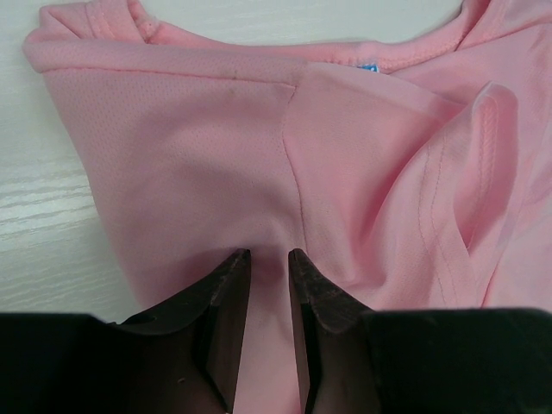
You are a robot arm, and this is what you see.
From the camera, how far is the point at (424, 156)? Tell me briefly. Around 168 millimeters.
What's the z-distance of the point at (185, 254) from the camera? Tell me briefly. Maybe 136 millimeters.
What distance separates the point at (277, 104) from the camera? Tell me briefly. The depth is 139 millimeters.
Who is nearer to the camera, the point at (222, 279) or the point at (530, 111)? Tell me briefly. The point at (222, 279) is closer to the camera.
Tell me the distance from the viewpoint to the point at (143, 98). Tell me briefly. 119 millimeters or so.
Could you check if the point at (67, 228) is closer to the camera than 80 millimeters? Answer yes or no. no
